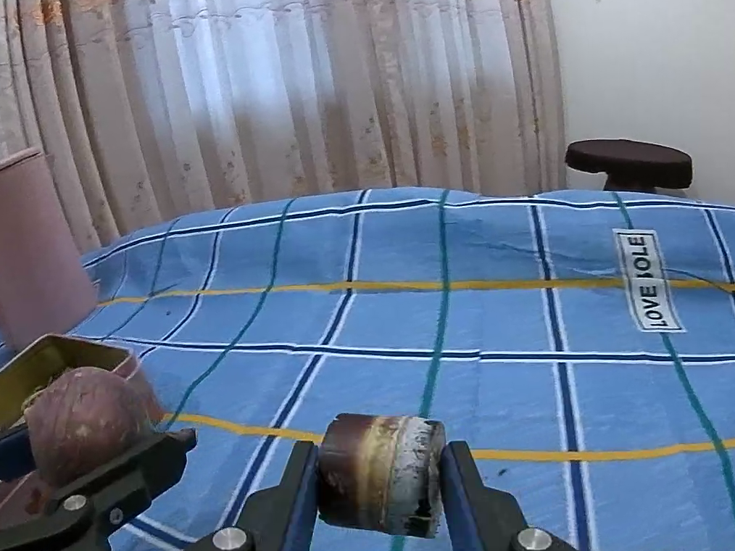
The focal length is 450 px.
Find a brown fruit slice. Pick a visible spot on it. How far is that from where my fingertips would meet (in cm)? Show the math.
Where the fingertips would meet: at (380, 461), depth ~ 12.9 cm
Brown fruit slice: at (380, 475), depth ~ 10.8 cm
Forward = object depth - fingertip depth = 10.8 - 12.9 = -2.1 cm
Right of the fingertips ~ 0.0 cm
Down from the fingertips ~ -0.3 cm
Distance = sqrt(forward**2 + right**2 + down**2) = sqrt((-2.1)**2 + 0.0**2 + (-0.3)**2) = 2.1 cm
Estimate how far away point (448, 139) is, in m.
1.609
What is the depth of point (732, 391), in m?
0.196
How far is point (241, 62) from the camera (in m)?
1.053
